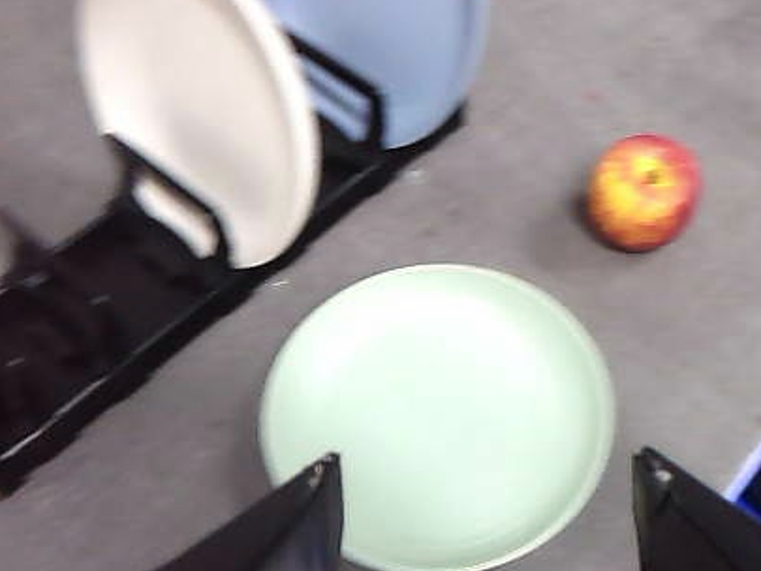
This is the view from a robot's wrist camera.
Would the apple appear on the left or right if this photo were shown unmirrored? -> Right
Rotating the image by a half turn, which half holds the apple, right or left? -> Left
